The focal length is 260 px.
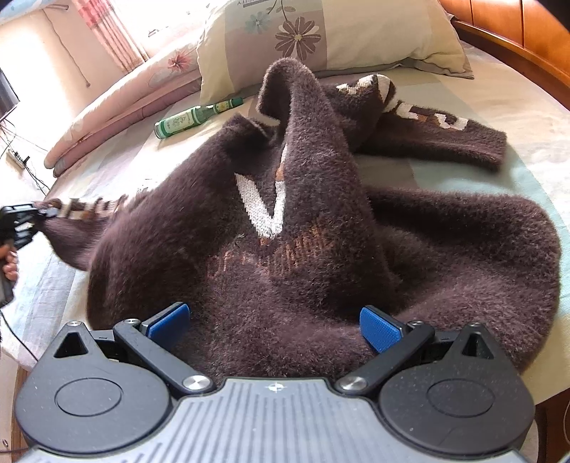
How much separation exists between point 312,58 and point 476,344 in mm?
609

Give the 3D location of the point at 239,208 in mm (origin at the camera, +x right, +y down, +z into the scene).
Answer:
(-40, -36, 285)

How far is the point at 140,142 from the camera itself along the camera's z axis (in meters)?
0.684

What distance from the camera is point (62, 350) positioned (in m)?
0.060

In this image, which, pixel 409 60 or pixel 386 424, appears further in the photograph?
pixel 409 60

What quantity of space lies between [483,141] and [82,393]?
0.414 m

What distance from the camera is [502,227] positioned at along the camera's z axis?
0.469 ft

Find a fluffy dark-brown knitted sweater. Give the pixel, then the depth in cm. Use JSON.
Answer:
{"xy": [321, 228], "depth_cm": 21.2}

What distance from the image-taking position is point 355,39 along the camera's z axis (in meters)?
0.434

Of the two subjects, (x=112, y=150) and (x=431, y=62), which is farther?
(x=112, y=150)

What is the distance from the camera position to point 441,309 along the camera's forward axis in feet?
0.476

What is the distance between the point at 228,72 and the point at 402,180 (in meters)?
0.503

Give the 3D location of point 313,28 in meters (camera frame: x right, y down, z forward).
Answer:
(0.080, -0.467, 0.439)

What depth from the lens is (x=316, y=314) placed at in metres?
0.192

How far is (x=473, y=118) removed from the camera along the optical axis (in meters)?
0.303

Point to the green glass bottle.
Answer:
(192, 119)

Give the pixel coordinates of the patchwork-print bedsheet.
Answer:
[527,118]

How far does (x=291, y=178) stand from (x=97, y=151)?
1052 millimetres

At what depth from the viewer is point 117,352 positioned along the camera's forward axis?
0.075 m

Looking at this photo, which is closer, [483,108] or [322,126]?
[322,126]
